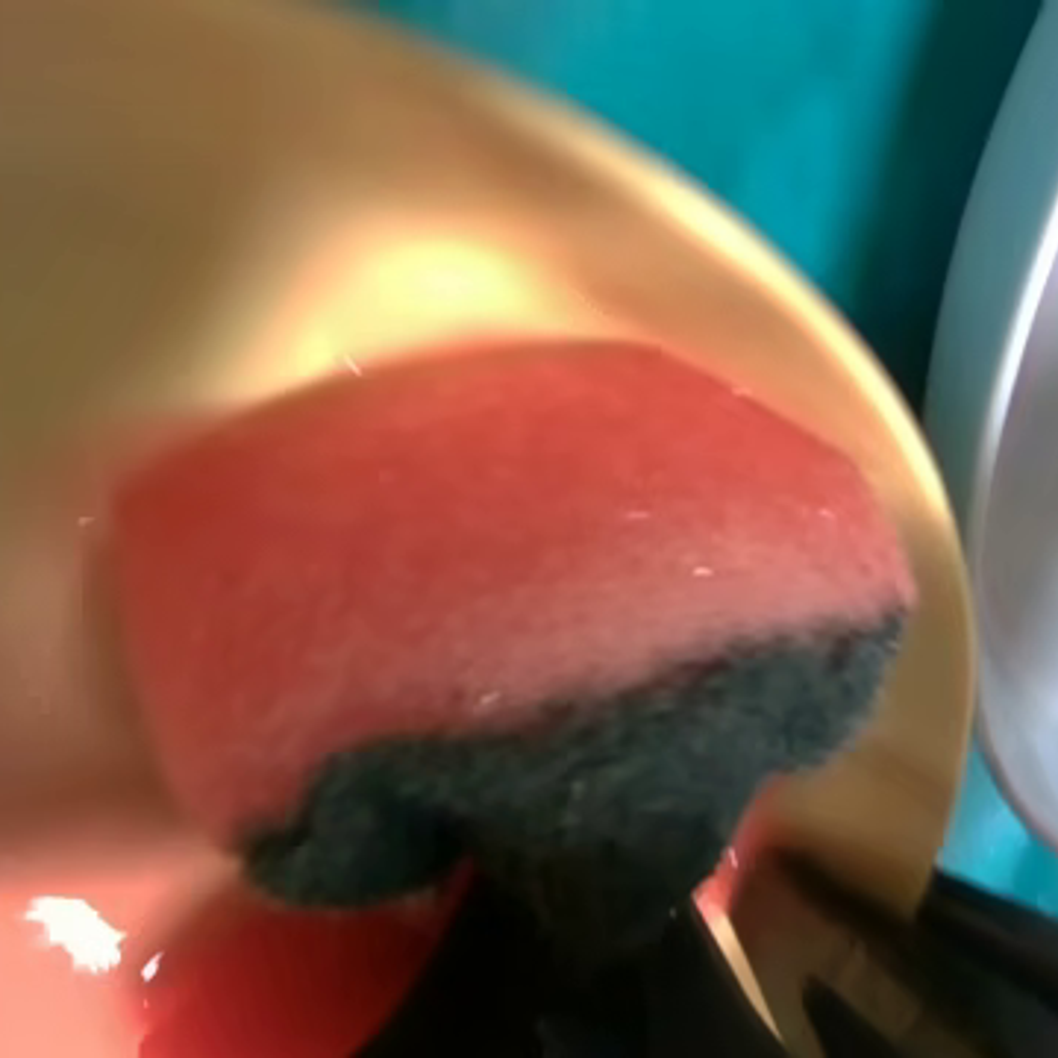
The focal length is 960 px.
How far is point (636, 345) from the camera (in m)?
0.08
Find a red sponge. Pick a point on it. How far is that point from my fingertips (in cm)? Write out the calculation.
Where the fingertips would meet: pixel (563, 870), depth ≈ 9.5 cm
Red sponge: pixel (506, 574), depth ≈ 7.7 cm
Forward = object depth - fingertip depth = 7.7 - 9.5 = -1.8 cm
Right of the fingertips ≈ -0.4 cm
Down from the fingertips ≈ -3.0 cm
Total distance = √(forward² + right² + down²) = √((-1.8)² + (-0.4)² + (-3.0)²) = 3.5 cm
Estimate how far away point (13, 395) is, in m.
0.07
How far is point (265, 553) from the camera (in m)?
0.08
